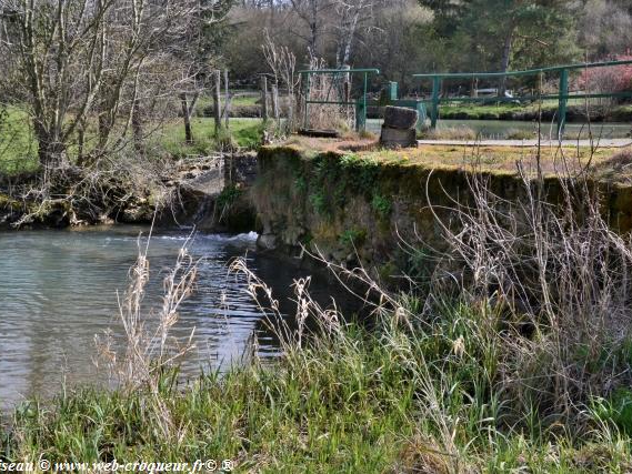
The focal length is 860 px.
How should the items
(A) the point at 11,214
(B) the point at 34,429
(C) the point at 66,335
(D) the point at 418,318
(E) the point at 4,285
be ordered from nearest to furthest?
(B) the point at 34,429
(D) the point at 418,318
(C) the point at 66,335
(E) the point at 4,285
(A) the point at 11,214

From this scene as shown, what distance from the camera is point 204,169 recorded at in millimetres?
23682

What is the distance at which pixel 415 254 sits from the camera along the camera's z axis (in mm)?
10212

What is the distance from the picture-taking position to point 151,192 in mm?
21830

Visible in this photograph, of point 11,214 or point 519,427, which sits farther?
point 11,214

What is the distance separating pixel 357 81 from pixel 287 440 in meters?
32.9

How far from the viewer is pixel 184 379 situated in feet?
25.3

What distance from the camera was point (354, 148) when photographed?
14388 mm

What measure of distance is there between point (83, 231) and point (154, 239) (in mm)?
2148

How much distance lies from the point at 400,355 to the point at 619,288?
1931mm

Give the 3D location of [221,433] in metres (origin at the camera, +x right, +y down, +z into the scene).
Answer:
(-0.57, 1.19, 5.18)

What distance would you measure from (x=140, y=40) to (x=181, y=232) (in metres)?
4.74

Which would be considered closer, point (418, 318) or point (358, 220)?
point (418, 318)

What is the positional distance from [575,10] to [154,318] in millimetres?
33130

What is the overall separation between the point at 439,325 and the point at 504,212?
2874 millimetres

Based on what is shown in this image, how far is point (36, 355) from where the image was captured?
880 cm

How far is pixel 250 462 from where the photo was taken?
4.92 meters

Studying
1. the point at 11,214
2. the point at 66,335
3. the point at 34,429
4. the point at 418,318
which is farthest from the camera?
the point at 11,214

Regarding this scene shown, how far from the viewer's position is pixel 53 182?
2057cm

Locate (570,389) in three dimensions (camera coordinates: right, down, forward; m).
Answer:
(1.68, 1.00, 5.69)

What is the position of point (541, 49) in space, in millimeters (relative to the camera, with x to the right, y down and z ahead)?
(9808, -8166, 37508)

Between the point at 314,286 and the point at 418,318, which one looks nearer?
the point at 418,318

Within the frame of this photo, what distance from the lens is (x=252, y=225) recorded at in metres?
19.9
